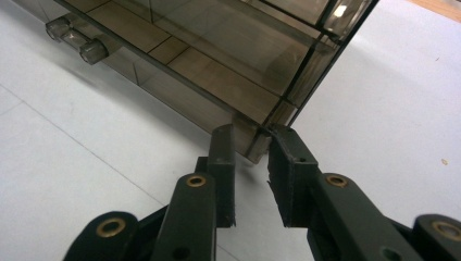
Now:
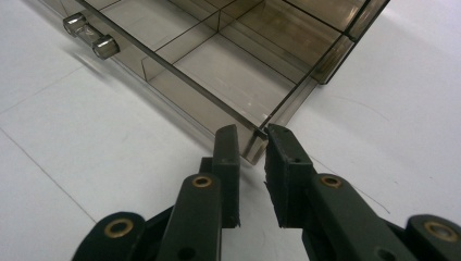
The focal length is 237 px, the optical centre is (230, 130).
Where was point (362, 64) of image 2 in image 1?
[322, 112]
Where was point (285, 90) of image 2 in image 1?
hidden
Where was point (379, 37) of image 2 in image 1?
[343, 71]
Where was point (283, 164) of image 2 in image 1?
on the gripper
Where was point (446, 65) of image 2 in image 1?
[421, 101]
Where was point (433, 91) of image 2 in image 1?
[408, 140]
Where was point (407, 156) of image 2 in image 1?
hidden
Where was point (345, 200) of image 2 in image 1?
on the gripper
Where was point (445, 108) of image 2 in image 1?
[423, 162]
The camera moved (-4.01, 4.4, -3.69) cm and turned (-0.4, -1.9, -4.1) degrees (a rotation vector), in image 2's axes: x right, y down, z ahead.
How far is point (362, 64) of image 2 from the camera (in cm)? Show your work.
Match in image 1: (322, 112)
Lens distortion: small
Without the rotation = (322, 112) rotated by (0.4, 1.9, 4.1) degrees = (332, 117)
Shift in y = 117 − 64 = 53 px
Pixels from centre = 117 − 130 = -13 px
Depth = (focal length × move down − pixels from centre × move ahead) / shift = (237 × 4.4 − (-13) × (-3.69)) / 53 = (1042.8 − 47.97) / 53 = 994.83 / 53 = 18.8 cm
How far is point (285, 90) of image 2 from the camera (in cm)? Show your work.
Match in image 1: hidden, so can't triangulate
Estimated depth ≈ 15.8 cm
